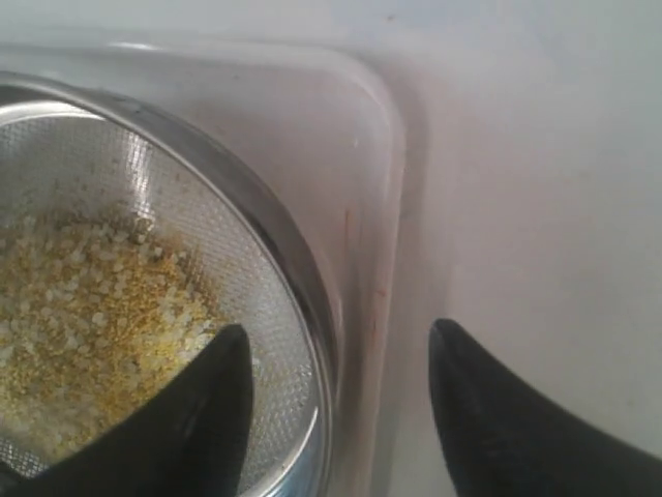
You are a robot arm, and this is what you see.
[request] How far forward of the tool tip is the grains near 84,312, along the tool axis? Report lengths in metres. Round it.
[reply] 0.08 metres
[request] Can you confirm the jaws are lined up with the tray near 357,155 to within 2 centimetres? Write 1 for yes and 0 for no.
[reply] 0
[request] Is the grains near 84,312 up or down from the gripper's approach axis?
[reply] Down
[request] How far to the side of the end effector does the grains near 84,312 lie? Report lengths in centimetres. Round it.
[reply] Left by 10 centimetres
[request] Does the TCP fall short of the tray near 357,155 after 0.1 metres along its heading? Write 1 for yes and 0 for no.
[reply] 0
